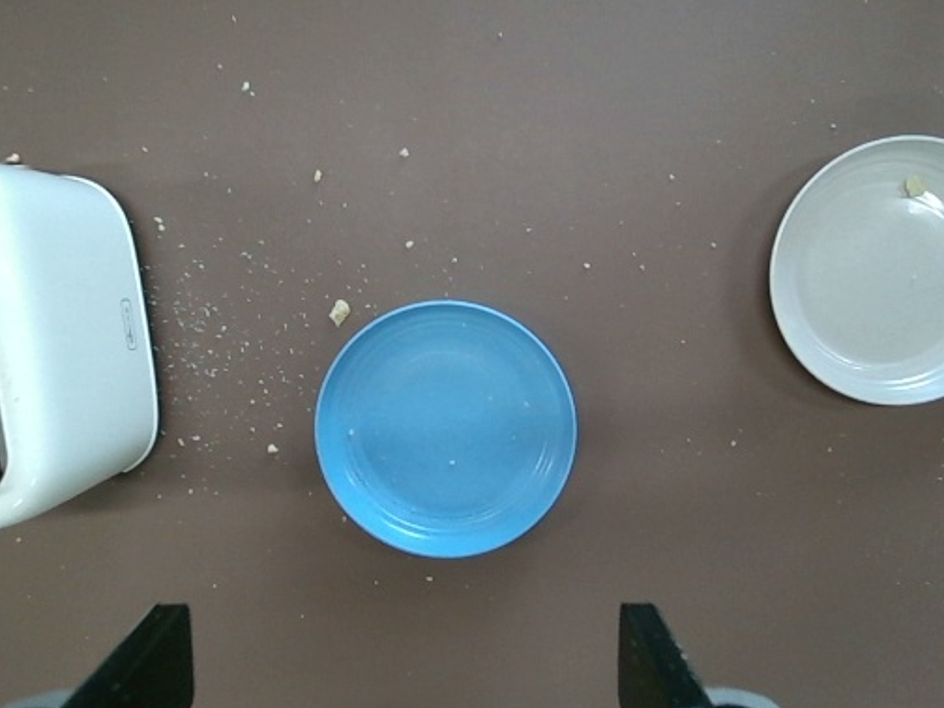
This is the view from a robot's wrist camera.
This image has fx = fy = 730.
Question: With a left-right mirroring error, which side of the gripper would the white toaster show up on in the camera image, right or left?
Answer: right

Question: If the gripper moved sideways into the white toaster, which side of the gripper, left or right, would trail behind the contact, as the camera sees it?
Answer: right

